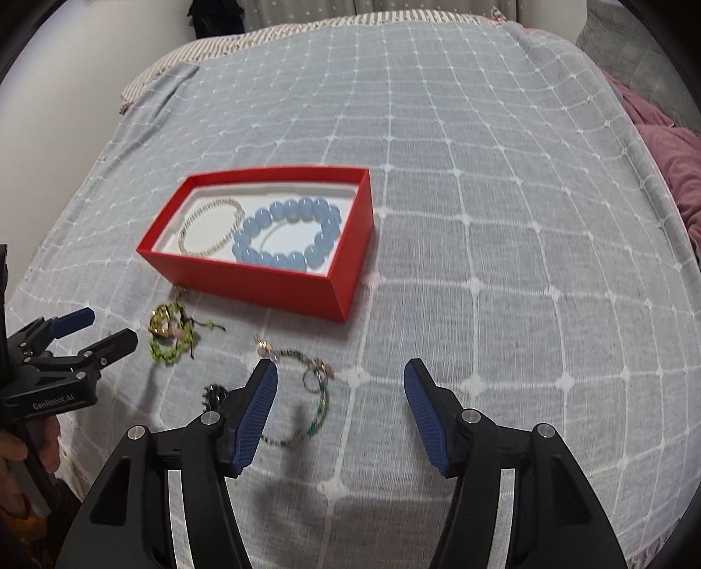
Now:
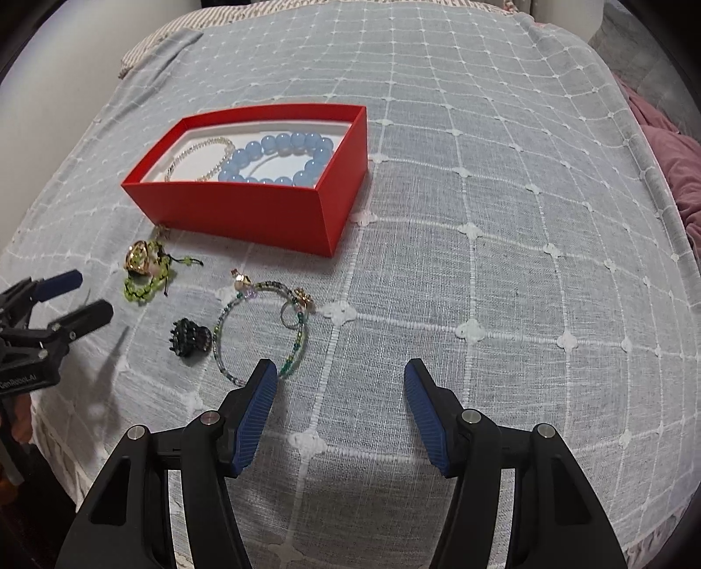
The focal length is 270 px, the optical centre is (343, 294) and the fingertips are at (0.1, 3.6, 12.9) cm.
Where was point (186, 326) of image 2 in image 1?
[218, 393]
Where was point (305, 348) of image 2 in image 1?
[327, 410]
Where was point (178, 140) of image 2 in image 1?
[187, 198]
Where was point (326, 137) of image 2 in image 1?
[332, 204]
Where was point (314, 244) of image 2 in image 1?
[328, 312]
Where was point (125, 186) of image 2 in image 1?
[141, 252]
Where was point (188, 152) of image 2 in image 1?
[198, 213]
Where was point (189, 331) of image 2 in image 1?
[221, 397]
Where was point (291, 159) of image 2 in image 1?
[300, 226]
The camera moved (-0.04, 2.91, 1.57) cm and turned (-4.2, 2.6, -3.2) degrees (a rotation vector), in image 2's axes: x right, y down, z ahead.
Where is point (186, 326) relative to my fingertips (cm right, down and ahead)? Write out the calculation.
Match in image 1: (218, 393)
Lens distortion: too large to triangulate
Depth by eye ≈ 14.0 cm
Right of the camera ≈ -9.3 cm
Down from the camera ≈ 1.9 cm
From the fingertips = (right, down, depth) − fingertips = (-9.3, 1.9, 14.0) − (0.1, 3.6, 12.9) = (-9.4, -1.7, 1.1) cm
Between the fingers? no
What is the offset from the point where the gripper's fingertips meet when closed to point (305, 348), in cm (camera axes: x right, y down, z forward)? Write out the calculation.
Match in image 1: (327, 410)
Lens distortion: too large to triangulate
Depth by eye ≈ 14.1 cm
Right of the camera = (x − centre x) × depth / focal length = (305 − 343) × 14.1 / 270 = -2.0 cm
Down from the camera = (y − centre y) × depth / focal length = (348 − 294) × 14.1 / 270 = 2.8 cm
From the fingertips = (right, down, depth) − fingertips = (-2.0, 2.8, 14.1) − (0.1, 3.6, 12.9) = (-2.1, -0.8, 1.2) cm
Between the fingers? maybe
